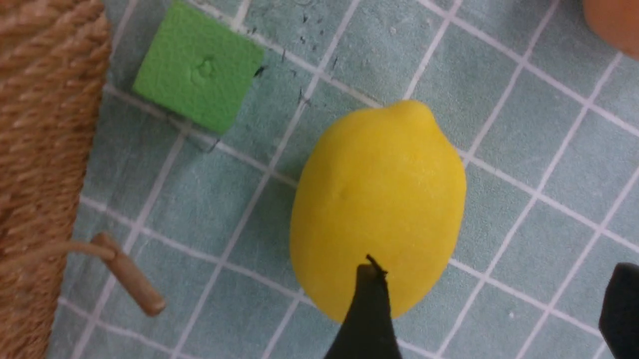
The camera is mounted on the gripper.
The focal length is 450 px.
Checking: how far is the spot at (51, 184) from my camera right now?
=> The distance between the lens and the spot at (51, 184) is 0.172 metres.
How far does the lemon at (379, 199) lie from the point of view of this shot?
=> The camera depth at the lemon at (379, 199) is 0.152 metres.
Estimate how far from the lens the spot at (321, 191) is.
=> The distance from the camera to the spot at (321, 191) comes out to 0.159 metres.
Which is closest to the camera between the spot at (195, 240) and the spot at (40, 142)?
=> Comparing the spot at (195, 240) and the spot at (40, 142), the smaller distance from the camera belongs to the spot at (40, 142).
